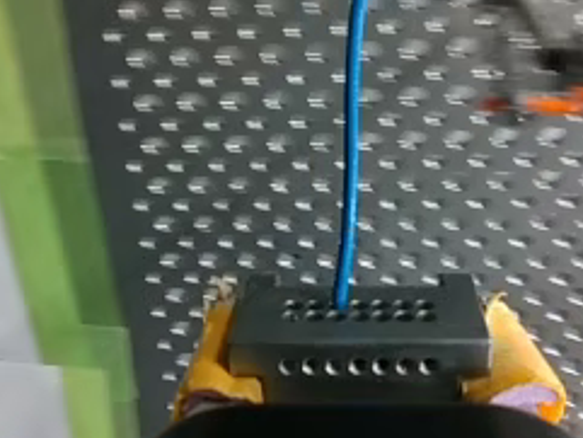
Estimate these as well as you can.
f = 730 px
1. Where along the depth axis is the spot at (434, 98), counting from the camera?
310 millimeters
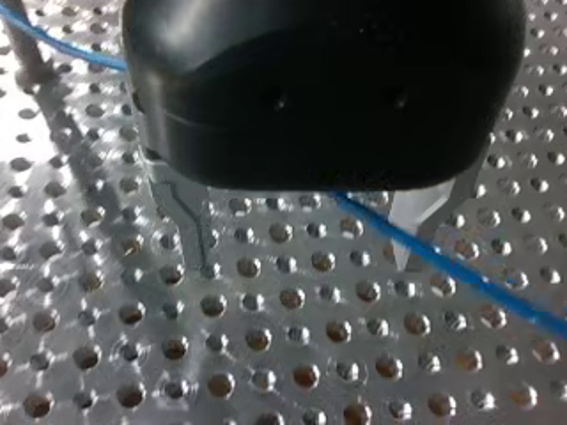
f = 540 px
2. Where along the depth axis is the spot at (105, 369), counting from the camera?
173 millimeters
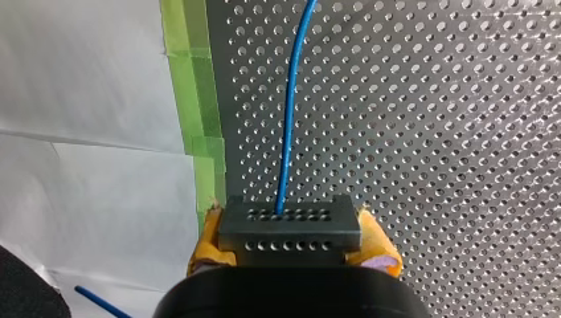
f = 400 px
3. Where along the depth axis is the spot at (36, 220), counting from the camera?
602 millimeters
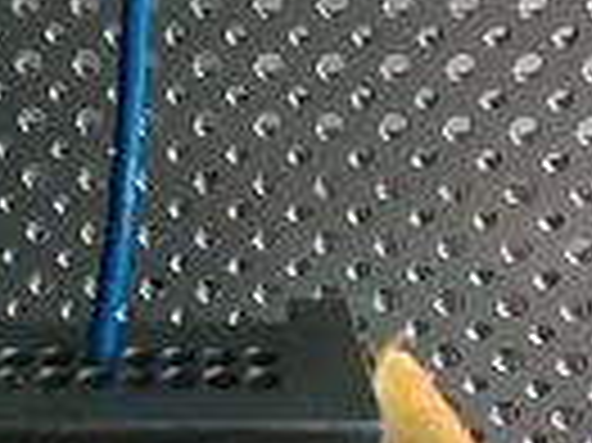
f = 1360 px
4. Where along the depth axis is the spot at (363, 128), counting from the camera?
444 millimeters
